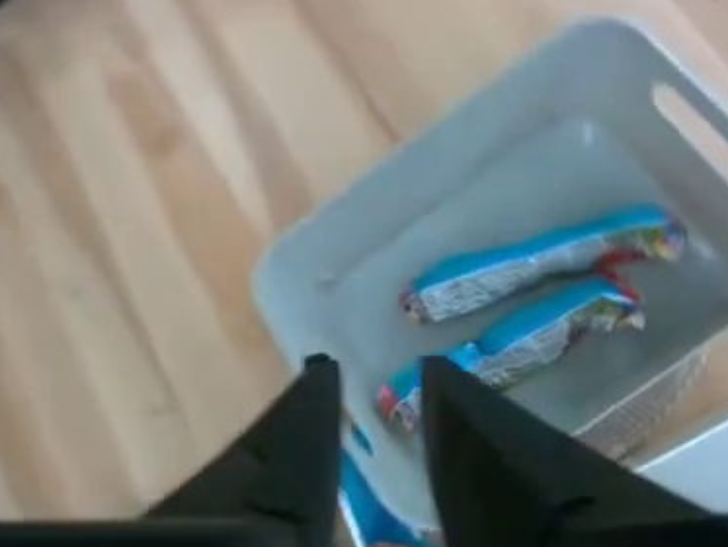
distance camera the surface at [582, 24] Looks like 0.268 metres.
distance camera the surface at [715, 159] Looks like 0.272 metres.
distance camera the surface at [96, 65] Looks like 0.427 metres.
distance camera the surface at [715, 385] Looks like 0.309 metres.
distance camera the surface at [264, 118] Looks like 0.391 metres.
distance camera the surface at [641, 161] Looks like 0.320 metres.
